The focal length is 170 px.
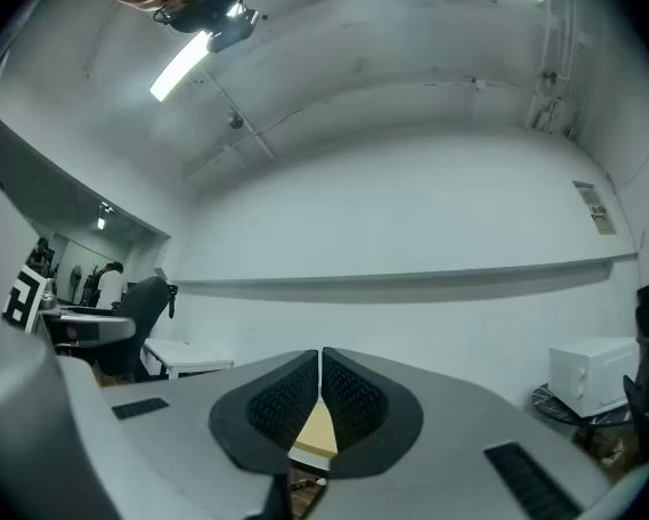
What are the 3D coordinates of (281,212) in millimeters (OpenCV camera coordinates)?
(-405, -446, 1556)

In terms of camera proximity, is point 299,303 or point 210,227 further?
point 210,227

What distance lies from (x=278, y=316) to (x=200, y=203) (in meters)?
2.57

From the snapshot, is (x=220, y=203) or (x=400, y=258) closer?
(x=400, y=258)

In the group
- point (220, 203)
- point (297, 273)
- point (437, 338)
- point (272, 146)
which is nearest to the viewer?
point (437, 338)

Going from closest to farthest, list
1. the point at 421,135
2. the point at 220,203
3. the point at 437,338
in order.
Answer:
the point at 437,338
the point at 421,135
the point at 220,203

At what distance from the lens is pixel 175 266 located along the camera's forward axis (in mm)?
2129

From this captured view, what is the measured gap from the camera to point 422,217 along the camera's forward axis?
3.441ft

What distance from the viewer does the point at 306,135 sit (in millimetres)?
1757

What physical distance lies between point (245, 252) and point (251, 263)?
167mm

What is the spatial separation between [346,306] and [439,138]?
1752mm

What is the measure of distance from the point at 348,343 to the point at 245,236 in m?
1.35

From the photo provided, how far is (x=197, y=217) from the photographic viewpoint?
2328 millimetres

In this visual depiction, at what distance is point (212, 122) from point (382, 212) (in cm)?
246.4

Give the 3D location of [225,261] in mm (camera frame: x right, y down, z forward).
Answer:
(-1009, 14, 1603)

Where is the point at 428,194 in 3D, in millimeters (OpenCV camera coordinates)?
(750, -477, 1096)

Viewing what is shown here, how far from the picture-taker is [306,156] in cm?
180.3

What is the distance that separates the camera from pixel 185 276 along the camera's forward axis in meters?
1.83

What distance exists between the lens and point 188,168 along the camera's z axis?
2.24m

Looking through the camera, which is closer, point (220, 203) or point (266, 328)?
point (266, 328)

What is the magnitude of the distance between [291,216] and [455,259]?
1286 millimetres

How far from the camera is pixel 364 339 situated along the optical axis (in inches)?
41.12

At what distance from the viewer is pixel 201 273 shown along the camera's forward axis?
1711 millimetres
